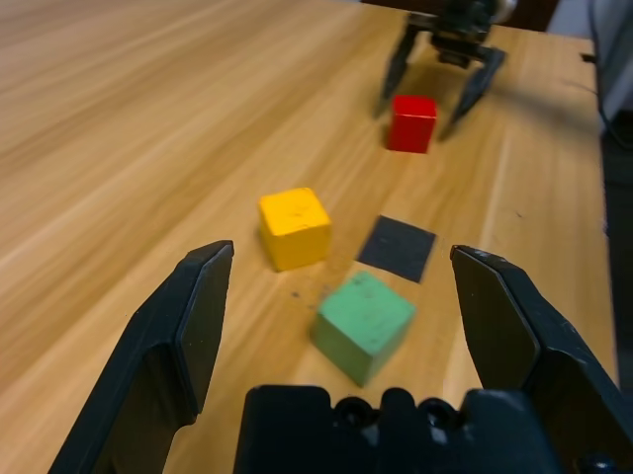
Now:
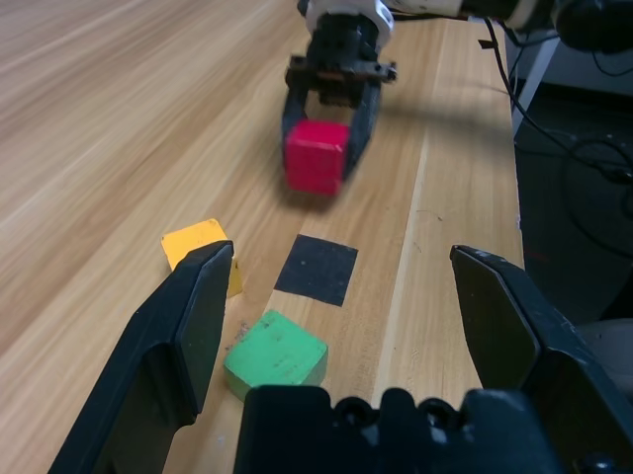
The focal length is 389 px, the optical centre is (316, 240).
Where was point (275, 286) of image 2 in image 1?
[356, 258]
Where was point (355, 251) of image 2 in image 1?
[434, 236]
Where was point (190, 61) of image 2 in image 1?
[279, 53]
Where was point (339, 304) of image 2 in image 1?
[417, 281]
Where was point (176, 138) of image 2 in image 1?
[266, 119]
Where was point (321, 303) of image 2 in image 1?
[400, 278]
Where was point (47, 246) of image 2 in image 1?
[152, 200]
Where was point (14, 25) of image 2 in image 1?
[126, 14]
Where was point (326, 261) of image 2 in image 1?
[406, 241]
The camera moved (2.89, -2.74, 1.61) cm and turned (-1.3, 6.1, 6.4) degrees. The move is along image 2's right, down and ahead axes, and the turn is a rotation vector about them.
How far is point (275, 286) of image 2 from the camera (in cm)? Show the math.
Match in image 1: (356, 258)
Lens distortion: small
Without the rotation = (356, 258) rotated by (1.3, -6.1, -6.4) degrees = (316, 247)
Disparity in x = 316 - 275 = 41 px
Pixels from centre = 316 - 316 = 0 px
Depth = (focal length · move right - pixels from centre · move ahead) / disparity = (389 · 2.89 - 0 · 1.61) / 41 = (1124.21 - 0) / 41 = 1124.21 / 41 = 27.4 cm
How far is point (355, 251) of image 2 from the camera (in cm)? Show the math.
Match in image 1: (434, 236)
Lens distortion: small
Without the rotation = (434, 236) rotated by (1.3, -6.1, -6.4) degrees = (389, 217)
Disparity in x = 389 - 355 = 34 px
Pixels from centre = 389 - 316 = 73 px
Depth = (focal length · move right - pixels from centre · move ahead) / disparity = (389 · 2.89 - 73 · 1.61) / 34 = (1124.21 - 117.53) / 34 = 1006.68 / 34 = 29.6 cm
